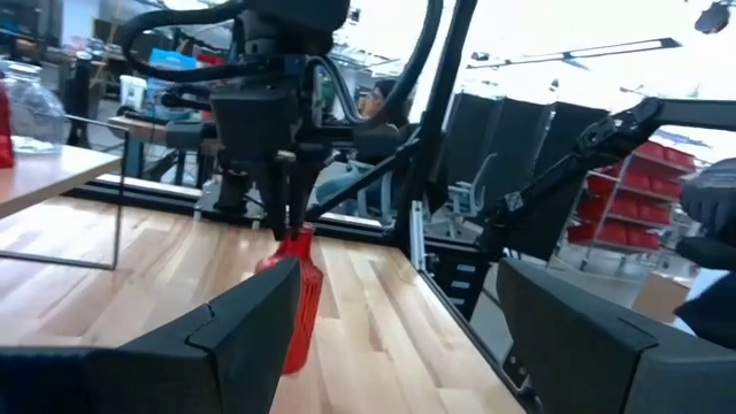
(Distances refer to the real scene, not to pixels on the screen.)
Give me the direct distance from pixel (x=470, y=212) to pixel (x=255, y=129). 3.780 m.
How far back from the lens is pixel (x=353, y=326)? 0.487 m.
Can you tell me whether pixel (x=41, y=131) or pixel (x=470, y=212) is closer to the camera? Pixel (x=41, y=131).
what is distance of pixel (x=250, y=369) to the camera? 0.071 m.
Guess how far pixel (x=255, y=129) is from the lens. 0.239 m.
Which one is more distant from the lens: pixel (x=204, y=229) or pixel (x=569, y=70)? Pixel (x=569, y=70).
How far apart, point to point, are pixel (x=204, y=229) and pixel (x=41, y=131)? 0.320 m.
